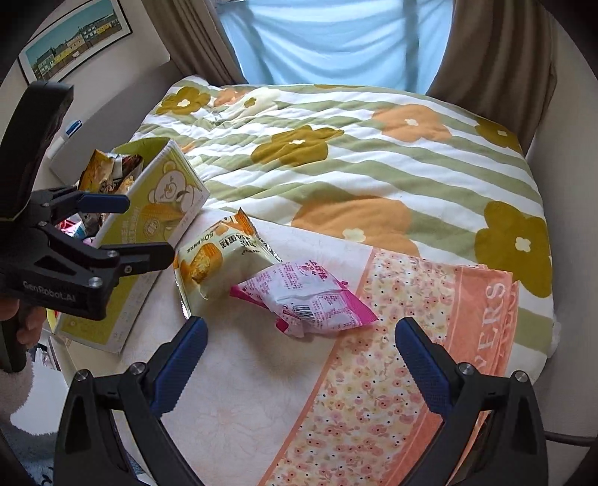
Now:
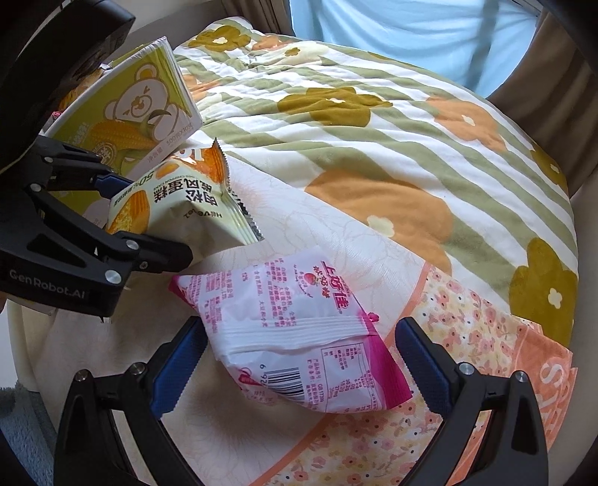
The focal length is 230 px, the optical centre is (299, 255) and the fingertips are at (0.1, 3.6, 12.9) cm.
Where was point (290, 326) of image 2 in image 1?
[300, 288]
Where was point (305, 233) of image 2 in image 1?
[298, 249]
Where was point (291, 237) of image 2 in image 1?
[291, 253]
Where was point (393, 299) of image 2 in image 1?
[354, 271]
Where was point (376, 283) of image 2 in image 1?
[342, 265]
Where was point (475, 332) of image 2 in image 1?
[415, 278]
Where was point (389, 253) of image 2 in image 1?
[348, 248]
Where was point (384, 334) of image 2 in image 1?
[353, 290]
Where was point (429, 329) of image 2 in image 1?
[381, 282]
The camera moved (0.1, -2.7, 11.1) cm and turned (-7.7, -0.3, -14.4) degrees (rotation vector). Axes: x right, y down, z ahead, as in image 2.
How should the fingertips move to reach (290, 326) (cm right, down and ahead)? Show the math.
Match in image 1: (300, 288)
Lens distortion: small
With the camera's turn undone = (300, 288) rotated by (7.7, 0.3, 14.4) degrees = (297, 257)
Shift in y = 257 − 326 = -69 px
Pixels from centre = 257 − 255 = 2 px
Depth = (focal length × move down − pixels from centre × move ahead) ÷ shift = (230 × (-2.7) − 2 × 11.1) ÷ (-69) = (-621 − 22.2) ÷ (-69) = -643.2 ÷ (-69) = 9.3 cm
Right of the camera = (x − centre x) × depth ÷ focal length = (290 − 299) × 9.3 ÷ 230 = -0.4 cm
Down from the camera = (y − centre y) × depth ÷ focal length = (326 − 255) × 9.3 ÷ 230 = 2.9 cm
Offset = (right, down, depth) − fingertips = (-0.4, 2.9, 9.3) − (0.1, 3.6, 12.9) = (-0.5, -0.7, -3.6) cm
If I closed now, would that point be between the fingertips? maybe
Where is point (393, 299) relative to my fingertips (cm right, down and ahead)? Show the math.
Match in image 1: (354, 271)
Lens distortion: small
With the camera's turn undone = (354, 271) rotated by (7.7, 0.3, 14.4) degrees = (353, 254)
Shift in y = 254 − 299 = -45 px
Pixels from centre = 254 − 255 = -1 px
Depth = (focal length × move down − pixels from centre × move ahead) ÷ shift = (230 × (-2.7) − (-1) × 11.1) ÷ (-45) = (-621 − (-11.1)) ÷ (-45) = -609.9 ÷ (-45) = 13.6 cm
Right of the camera ≈ 6.0 cm
Down from the camera ≈ 2.8 cm
Offset = (right, down, depth) − fingertips = (6.0, 2.8, 13.6) − (0.1, 3.6, 12.9) = (5.9, -0.8, 0.7) cm
If I closed now, would that point be between the fingertips? no
